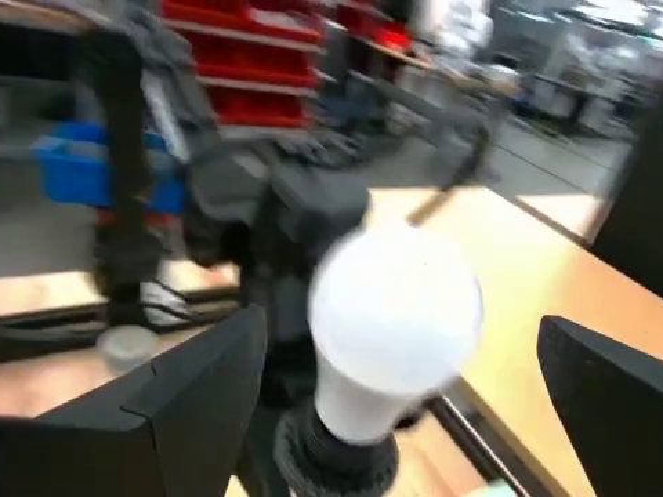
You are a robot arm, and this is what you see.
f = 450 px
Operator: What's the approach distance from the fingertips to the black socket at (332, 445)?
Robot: Roughly 4.4cm.
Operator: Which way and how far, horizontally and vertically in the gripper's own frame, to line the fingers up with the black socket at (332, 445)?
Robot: 2.3cm left; 8.0cm down.
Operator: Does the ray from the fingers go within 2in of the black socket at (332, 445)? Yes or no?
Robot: no
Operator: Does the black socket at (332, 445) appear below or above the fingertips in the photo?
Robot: Below.
